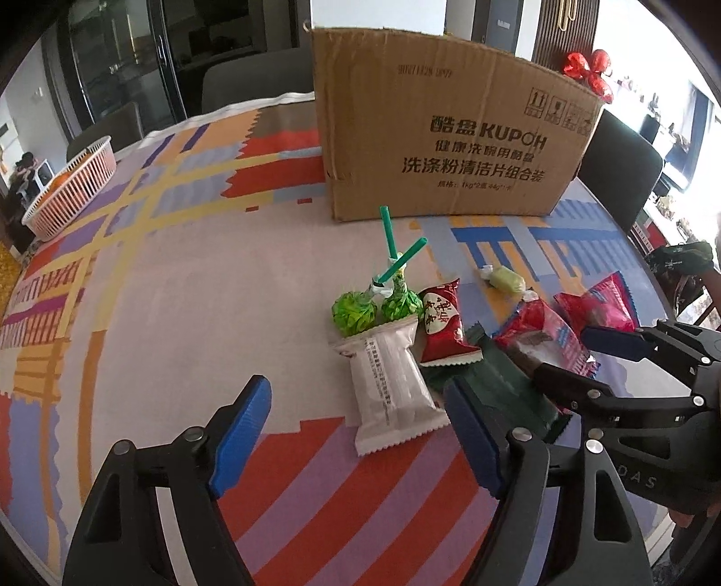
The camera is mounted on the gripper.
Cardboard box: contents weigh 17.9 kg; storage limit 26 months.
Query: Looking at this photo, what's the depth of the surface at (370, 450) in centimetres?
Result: ~12.5 cm
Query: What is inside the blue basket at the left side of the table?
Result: The basket on the left is white, not blue, and something orange is visible in it.
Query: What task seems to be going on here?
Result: A gripper seems to be picking up wrapped snacks and candies from a table.
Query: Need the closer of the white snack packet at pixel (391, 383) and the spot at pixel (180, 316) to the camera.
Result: the white snack packet
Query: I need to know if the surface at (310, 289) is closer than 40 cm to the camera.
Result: yes
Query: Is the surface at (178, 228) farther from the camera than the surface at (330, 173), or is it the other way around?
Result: the surface at (178, 228)
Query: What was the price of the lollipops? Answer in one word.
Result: Unknown
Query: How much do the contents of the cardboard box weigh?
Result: The contents of the cardboard box weigh 17.9 kg.
